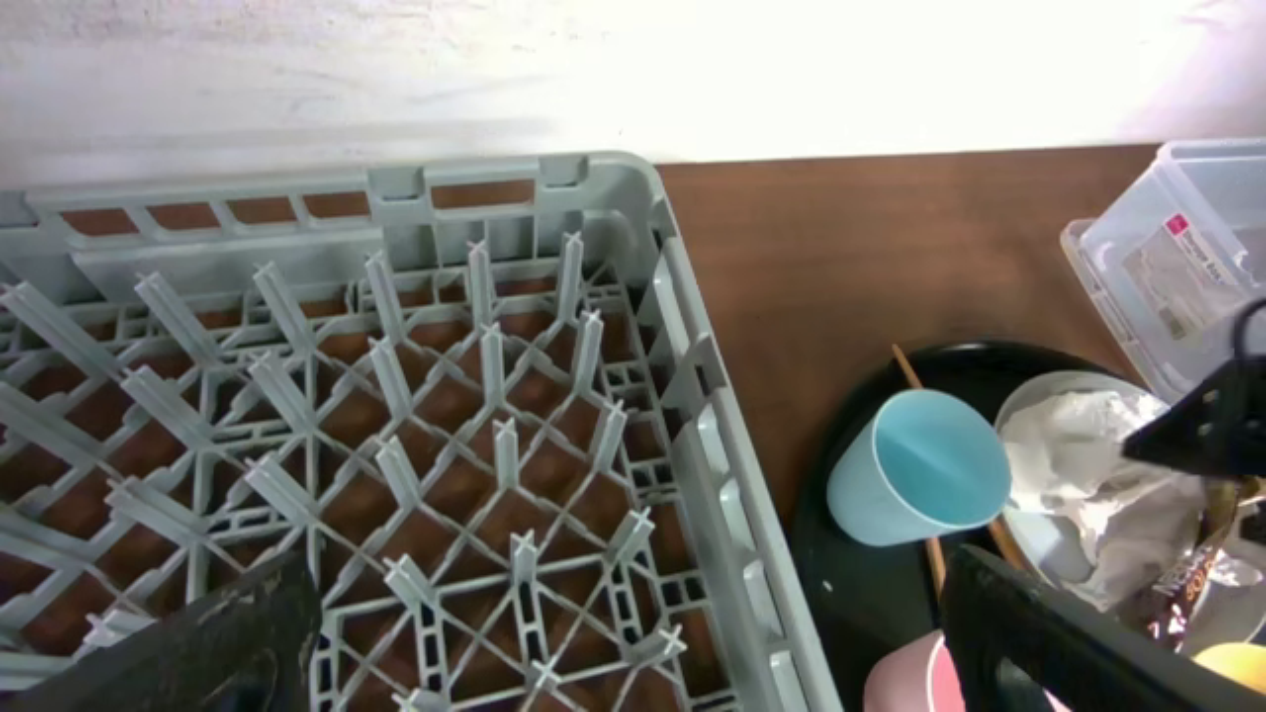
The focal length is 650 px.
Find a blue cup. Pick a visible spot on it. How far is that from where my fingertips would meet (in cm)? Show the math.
Where the fingertips would meet: pixel (629, 585), depth ≈ 9.5 cm
Blue cup: pixel (922, 465), depth ≈ 36.6 cm
Forward = object depth − fingertip depth = 36.6 − 9.5 = 27.1 cm
Right of the fingertips ≈ 16.5 cm
Down from the fingertips ≈ 2.8 cm
Distance = √(forward² + right² + down²) = √(27.1² + 16.5² + 2.8²) = 31.9 cm
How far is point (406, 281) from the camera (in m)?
0.42
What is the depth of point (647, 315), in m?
0.42
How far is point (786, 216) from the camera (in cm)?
52.8
